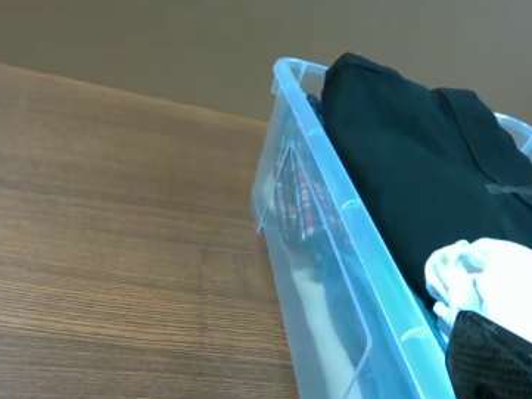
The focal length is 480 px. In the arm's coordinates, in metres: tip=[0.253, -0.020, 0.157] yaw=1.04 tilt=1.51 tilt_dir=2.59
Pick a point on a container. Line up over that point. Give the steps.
Container: at (372, 379)
Going straight down, the gripper lands: below the picture
Gap right in the picture ≈ 0.095 m
Gap up in the picture ≈ 0.070 m
Picture right, in the arm's axes = (cos(yaw), sin(yaw)) = (cos(1.04), sin(1.04)) = (0.506, 0.862)
Picture up, in the arm's axes = (-sin(yaw), cos(yaw)) = (-0.862, 0.506)
Move = gap right × picture right + gap up × picture up = 0.095 × (0.506, 0.862) + 0.070 × (-0.862, 0.506) = (-0.012, 0.117) m
New position = tip + move = (0.253, -0.020) + (-0.012, 0.117) = (0.241, 0.097) m
Length of the move = √((-0.012)² + 0.117²) = 0.118 m
Lined up before moving (within 0.02 m)? 0.118 ≥ 0.02, so no
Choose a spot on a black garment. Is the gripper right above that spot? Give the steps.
Black garment: at (450, 186)
Going straight down, the gripper lands: below the picture
Gap right in the picture ≈ 0.183 m
Gap up in the picture ≈ 0.216 m
Picture right, in the arm's axes = (cos(yaw), sin(yaw)) = (cos(1.04), sin(1.04)) = (0.506, 0.862)
Picture up, in the arm's axes = (-sin(yaw), cos(yaw)) = (-0.862, 0.506)
Move = gap right × picture right + gap up × picture up = 0.183 × (0.506, 0.862) + 0.216 × (-0.862, 0.506) = (-0.094, 0.267) m
New position = tip + move = (0.253, -0.020) + (-0.094, 0.267) = (0.159, 0.247) m
Length of the move = √((-0.094)² + 0.267²) = 0.283 m
Lined up (within 0.02 m)? 0.283 ≥ 0.02, so no
